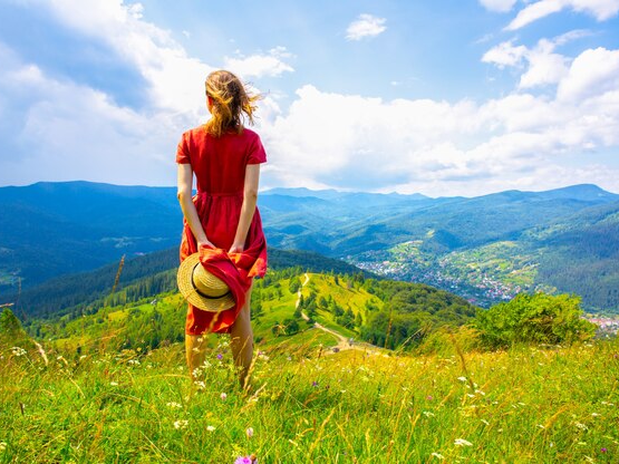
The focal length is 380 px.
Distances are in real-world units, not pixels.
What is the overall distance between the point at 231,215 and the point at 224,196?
253mm

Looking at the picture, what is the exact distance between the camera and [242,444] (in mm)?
2392

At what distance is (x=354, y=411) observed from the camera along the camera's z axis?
10.8 feet

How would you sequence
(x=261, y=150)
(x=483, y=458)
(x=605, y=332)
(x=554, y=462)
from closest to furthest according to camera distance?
(x=483, y=458), (x=554, y=462), (x=261, y=150), (x=605, y=332)

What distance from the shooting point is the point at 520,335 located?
20.5 meters

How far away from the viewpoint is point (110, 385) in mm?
3111

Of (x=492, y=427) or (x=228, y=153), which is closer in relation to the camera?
(x=492, y=427)

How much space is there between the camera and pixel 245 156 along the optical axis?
4300mm

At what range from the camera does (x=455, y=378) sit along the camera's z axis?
4.62m

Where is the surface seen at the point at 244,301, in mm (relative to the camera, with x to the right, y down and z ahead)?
(-727, 776, 4184)

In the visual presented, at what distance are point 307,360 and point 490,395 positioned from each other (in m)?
2.19

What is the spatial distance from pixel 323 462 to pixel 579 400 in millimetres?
3930

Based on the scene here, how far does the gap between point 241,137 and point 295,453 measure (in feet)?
10.6

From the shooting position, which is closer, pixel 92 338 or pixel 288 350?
pixel 92 338

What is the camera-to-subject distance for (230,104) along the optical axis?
160 inches

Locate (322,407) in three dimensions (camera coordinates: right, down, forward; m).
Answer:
(0.12, 1.62, 3.48)

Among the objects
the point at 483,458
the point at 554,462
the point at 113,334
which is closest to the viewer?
the point at 483,458

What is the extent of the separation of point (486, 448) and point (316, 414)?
1.31 m

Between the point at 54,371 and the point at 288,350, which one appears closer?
the point at 54,371

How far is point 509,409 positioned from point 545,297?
2405cm

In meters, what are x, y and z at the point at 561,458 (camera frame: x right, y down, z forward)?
(1.97, 1.78, 3.01)

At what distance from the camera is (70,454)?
213cm

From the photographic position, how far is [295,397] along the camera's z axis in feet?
11.6
